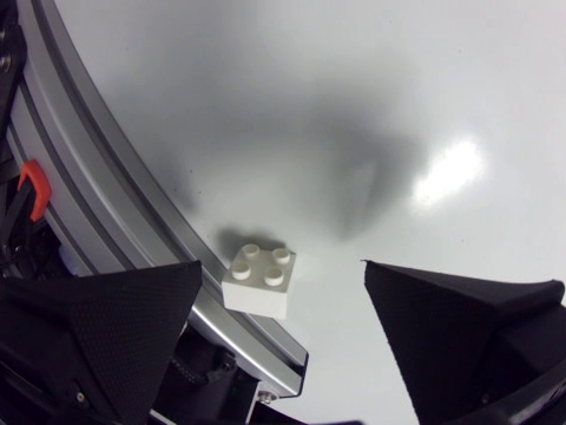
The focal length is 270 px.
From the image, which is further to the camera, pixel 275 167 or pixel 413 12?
pixel 275 167

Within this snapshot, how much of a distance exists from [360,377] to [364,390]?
0.030m

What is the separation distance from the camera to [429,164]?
0.352 ft

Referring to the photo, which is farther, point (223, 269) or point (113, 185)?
point (223, 269)

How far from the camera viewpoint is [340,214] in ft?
0.419

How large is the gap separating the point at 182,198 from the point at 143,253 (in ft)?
0.132

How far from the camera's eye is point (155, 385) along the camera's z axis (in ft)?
0.233

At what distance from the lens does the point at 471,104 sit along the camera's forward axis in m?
0.090

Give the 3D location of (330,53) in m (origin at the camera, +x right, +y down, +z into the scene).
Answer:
(0.019, -0.065, 0.095)

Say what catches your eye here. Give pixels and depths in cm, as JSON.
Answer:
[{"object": "white brick", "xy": [260, 280], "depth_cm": 12.3}]

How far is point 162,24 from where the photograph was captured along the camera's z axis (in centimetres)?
9.9

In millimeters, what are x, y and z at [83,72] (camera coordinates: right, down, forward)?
(-123, -83, 113)

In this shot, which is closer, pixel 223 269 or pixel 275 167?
pixel 275 167

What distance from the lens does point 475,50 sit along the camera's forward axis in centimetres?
7.8

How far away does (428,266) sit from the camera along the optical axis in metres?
0.131

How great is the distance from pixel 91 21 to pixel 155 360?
0.606ft

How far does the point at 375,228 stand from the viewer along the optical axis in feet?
0.417

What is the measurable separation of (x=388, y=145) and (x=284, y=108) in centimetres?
4.8
